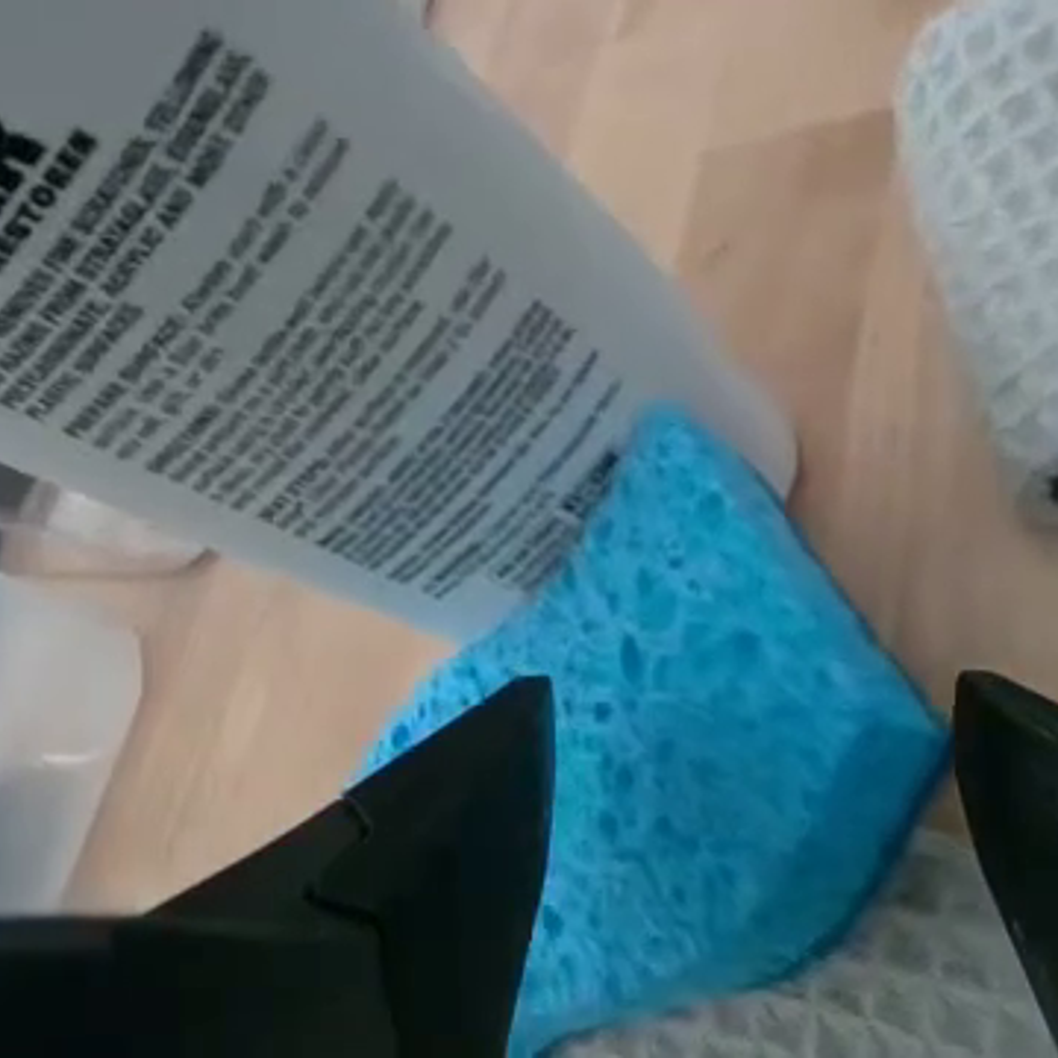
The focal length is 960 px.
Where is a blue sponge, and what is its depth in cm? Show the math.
Location: (680, 733)
Edges: (520, 610), (789, 970)
Span in the image = sqrt((789 - 520)^2 + (970 - 610)^2) = 449 px
Physical span ≈ 6.4 cm
Distance from the camera = focal length * physical span / span in the image = 960 * 6.4 / 449 = 13.7 cm
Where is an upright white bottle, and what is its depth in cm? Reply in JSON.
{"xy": [239, 324], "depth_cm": 9.9}
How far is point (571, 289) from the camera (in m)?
0.12
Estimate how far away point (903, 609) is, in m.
0.15
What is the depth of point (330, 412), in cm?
11.1
